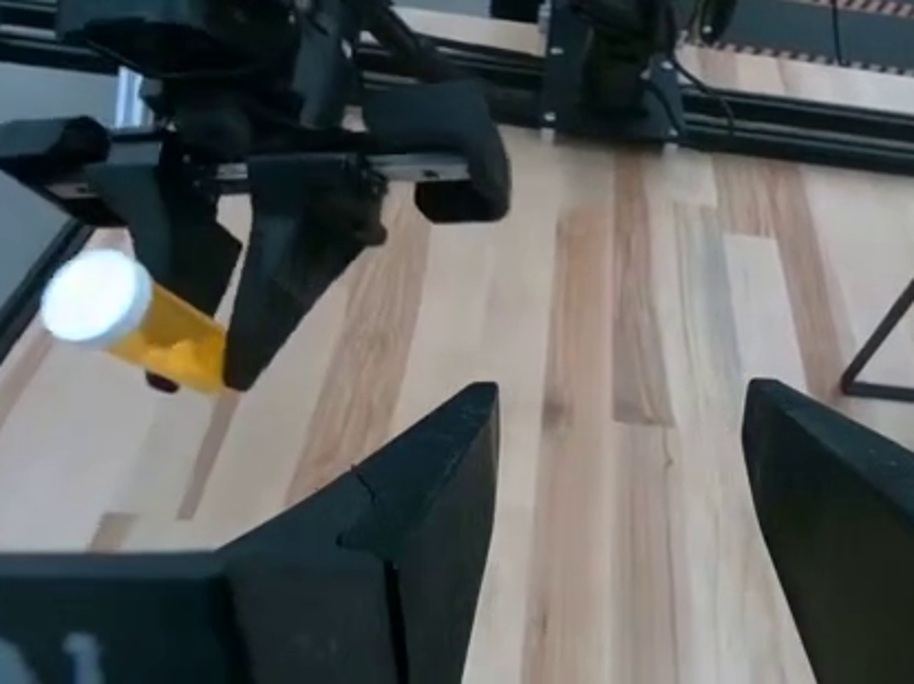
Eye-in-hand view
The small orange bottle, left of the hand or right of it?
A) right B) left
B) left
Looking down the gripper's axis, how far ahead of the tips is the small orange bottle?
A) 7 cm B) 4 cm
A) 7 cm
